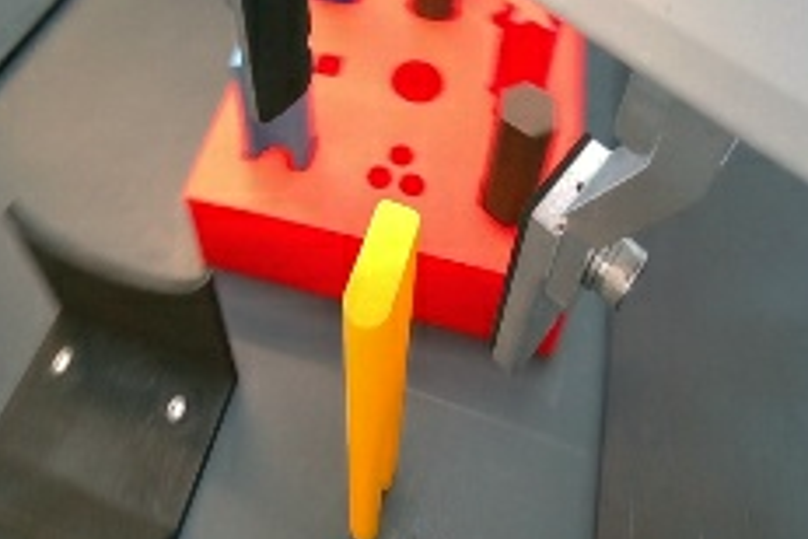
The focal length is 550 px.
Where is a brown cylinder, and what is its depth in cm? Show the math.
Pixel: (526, 127)
Edges: (494, 149), (541, 160)
Span in the image = sqrt((541 - 494)^2 + (160 - 149)^2) = 48 px
Real span: about 2.5 cm
Depth = focal length * real span / span in the image = 550 * 2.5 / 48 = 28.6 cm
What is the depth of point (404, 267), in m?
0.172
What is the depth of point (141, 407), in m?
0.310
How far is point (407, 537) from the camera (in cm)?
28.5
